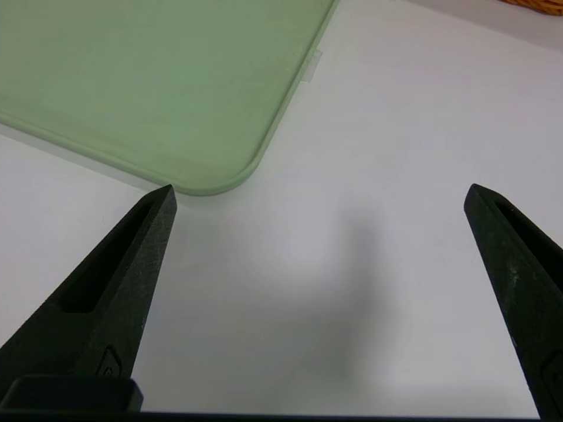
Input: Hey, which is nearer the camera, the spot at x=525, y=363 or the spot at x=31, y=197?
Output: the spot at x=525, y=363
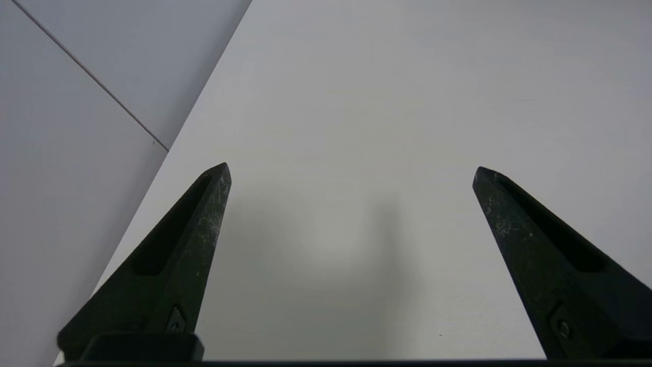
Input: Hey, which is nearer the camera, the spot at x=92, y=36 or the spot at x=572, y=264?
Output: the spot at x=572, y=264
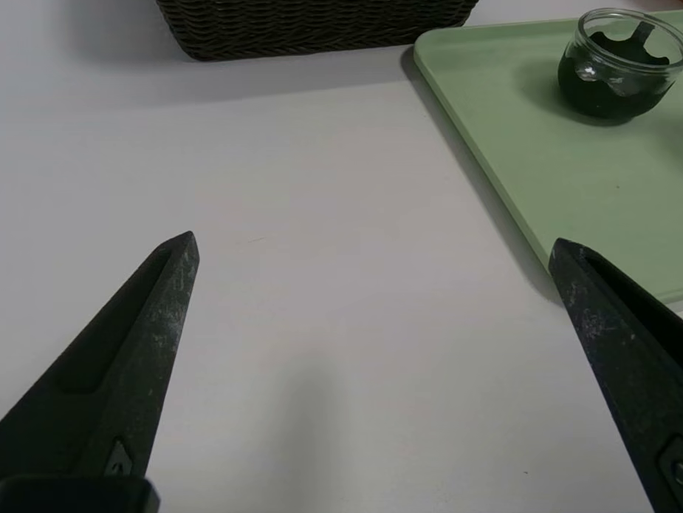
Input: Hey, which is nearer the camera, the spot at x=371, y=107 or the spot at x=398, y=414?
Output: the spot at x=398, y=414
